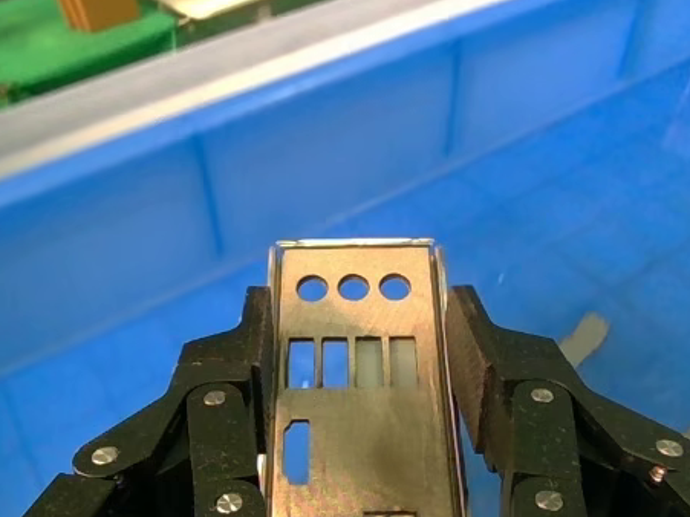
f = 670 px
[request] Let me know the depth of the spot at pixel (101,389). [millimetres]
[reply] It's 247 mm away.
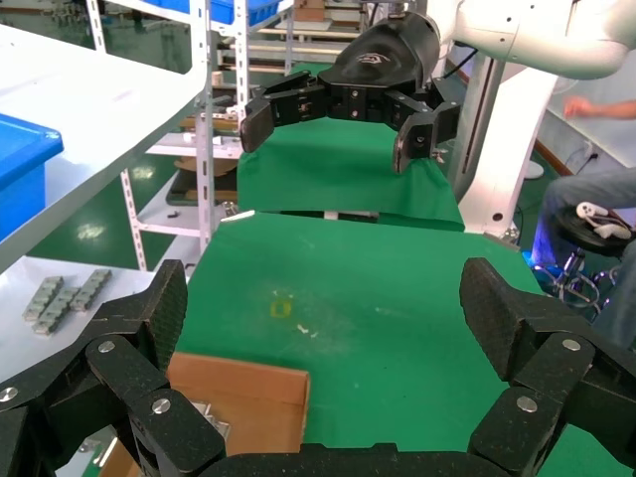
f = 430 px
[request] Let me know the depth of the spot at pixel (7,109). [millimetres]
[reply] It's 513 mm away.
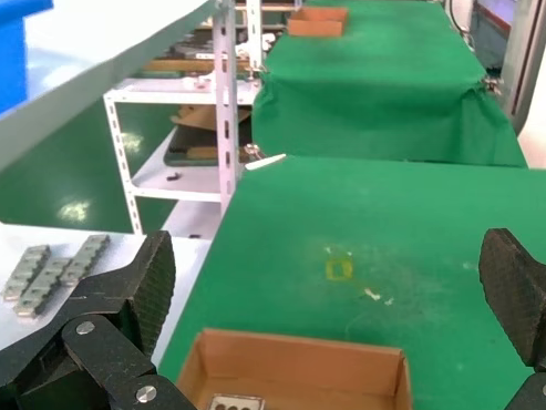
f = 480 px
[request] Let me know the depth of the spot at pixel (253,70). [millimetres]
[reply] It's 1398 mm away.
